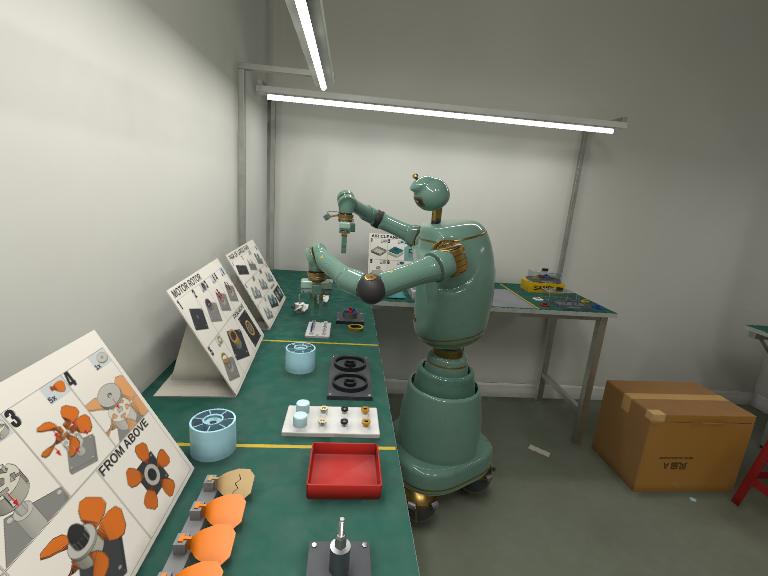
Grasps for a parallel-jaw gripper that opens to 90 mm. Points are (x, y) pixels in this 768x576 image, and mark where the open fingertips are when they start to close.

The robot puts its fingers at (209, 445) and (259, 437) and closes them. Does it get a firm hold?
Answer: No

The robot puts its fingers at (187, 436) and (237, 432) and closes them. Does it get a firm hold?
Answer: Yes

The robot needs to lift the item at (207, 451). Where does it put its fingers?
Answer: [[187, 437], [237, 429]]

